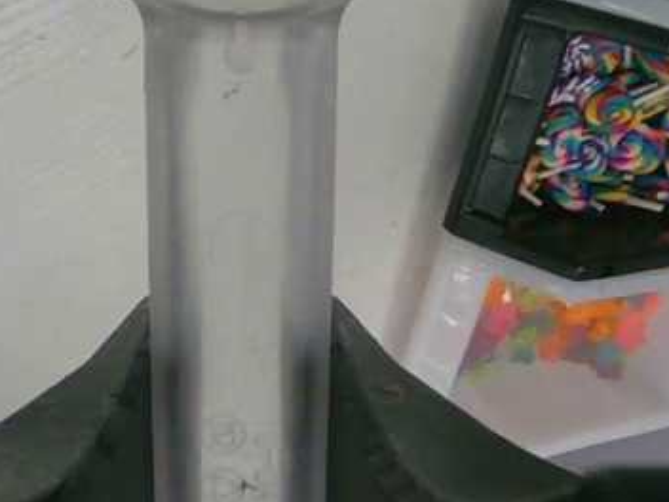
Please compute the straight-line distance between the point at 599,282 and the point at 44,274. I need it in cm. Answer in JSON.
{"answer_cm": 25.7}
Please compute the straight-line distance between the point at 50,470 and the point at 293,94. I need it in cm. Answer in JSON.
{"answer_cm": 5.6}
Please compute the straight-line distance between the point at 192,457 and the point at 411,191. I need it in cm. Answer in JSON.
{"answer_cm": 32.3}
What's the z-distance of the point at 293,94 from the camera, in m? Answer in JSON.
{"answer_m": 0.106}
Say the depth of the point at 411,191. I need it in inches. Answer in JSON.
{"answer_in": 16.8}
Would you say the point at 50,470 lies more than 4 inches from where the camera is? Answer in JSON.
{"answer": false}
